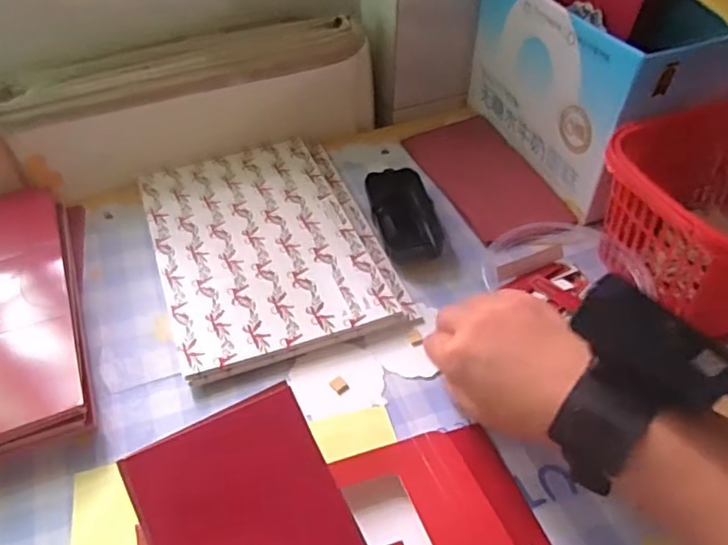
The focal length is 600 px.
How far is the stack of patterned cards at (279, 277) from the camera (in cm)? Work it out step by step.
Opposite edges: (170, 327), (390, 259)
Real span ≈ 20.9 cm
Span in the image = √((390 - 170)² + (327 - 259)²) = 230 px
Depth = focal length × real span / span in the image = 600 × 20.9 / 230 = 54.5 cm
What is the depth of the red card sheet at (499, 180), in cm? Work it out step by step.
Opposite edges: (402, 141), (574, 221)
Real span ≈ 18.8 cm
Span in the image = √((574 - 402)² + (221 - 141)²) = 190 px
Depth = focal length × real span / span in the image = 600 × 18.8 / 190 = 59.4 cm
